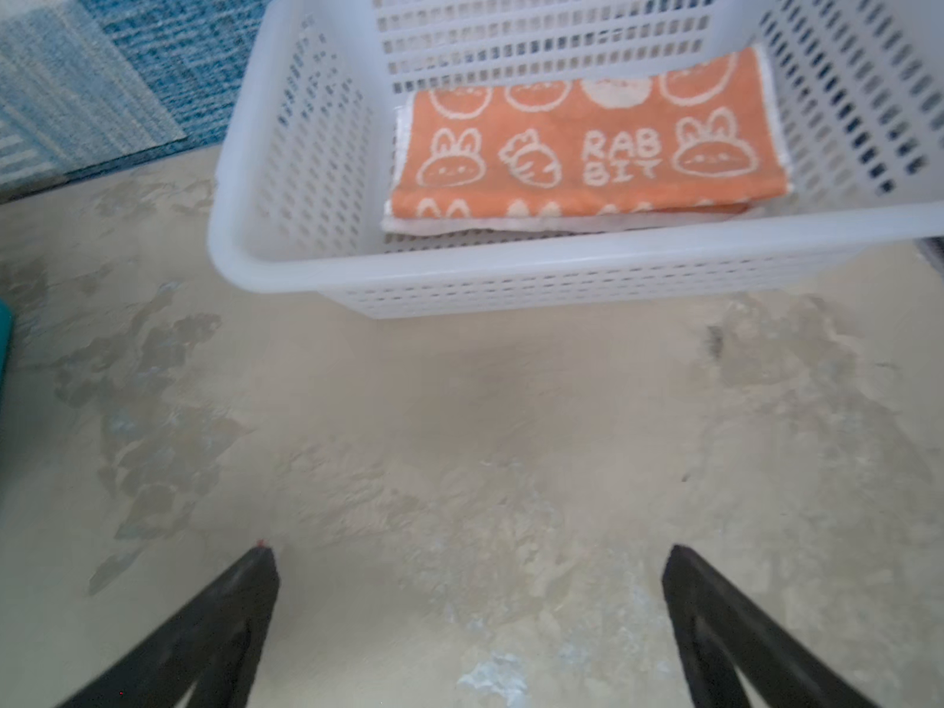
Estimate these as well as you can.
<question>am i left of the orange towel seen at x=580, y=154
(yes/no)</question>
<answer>Yes.</answer>
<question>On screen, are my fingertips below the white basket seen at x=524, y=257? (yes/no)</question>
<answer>Yes.</answer>
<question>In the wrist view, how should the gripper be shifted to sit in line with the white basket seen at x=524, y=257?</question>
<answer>2.3cm to the right; 4.6cm up.</answer>
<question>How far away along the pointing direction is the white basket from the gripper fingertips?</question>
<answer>9.5cm.</answer>
